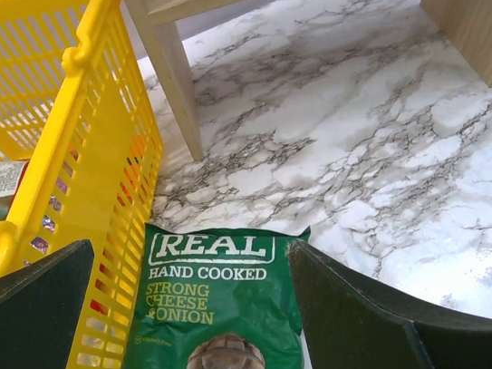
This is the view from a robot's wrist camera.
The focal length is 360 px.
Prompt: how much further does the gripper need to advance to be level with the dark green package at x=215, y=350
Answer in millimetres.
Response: 22 mm

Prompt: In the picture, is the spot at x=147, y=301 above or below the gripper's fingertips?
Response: below

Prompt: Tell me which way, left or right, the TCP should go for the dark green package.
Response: right

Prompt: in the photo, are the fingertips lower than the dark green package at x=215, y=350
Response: no

